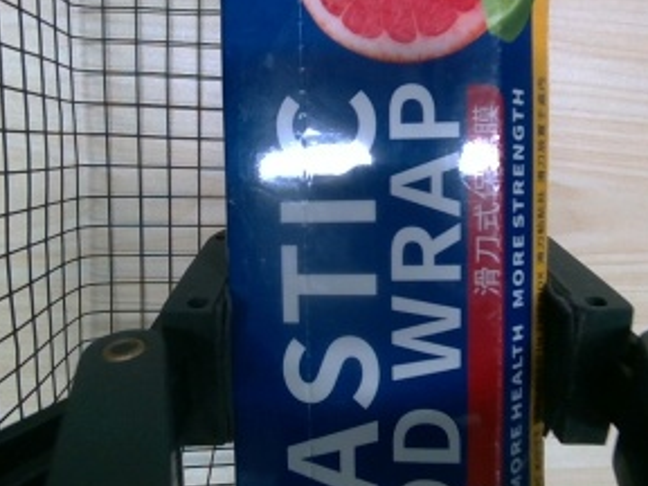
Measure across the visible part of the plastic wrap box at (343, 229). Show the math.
Real size ≈ 4.6 cm
Opposite edges: (228, 232), (529, 226)
Apparent size = √((529 - 228)² + (232 - 226)²) = 301 px
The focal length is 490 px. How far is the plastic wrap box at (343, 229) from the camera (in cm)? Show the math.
Depth = focal length · real size / apparent size = 490 · 4.6 / 301 = 7.5 cm
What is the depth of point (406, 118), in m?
0.072
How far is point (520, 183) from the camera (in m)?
0.073
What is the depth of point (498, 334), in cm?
7.4
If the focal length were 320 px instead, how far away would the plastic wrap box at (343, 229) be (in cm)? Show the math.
Depth = focal length · real size / apparent size = 320 · 4.6 / 301 = 4.9 cm
